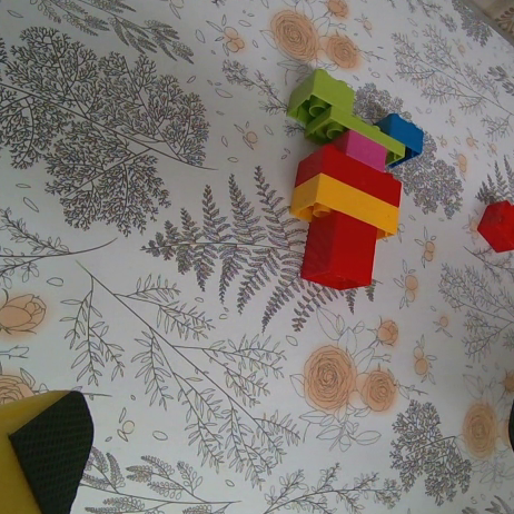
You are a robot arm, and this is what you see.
<question>Would the magenta brick at (352, 144) get closer to the centre if the camera's view shifted right?</question>
<answer>yes</answer>
<question>Moving the magenta brick at (352, 144) the least distance sideways to touch a side border, which border, right or left, would it touch?</question>
<answer>right</answer>
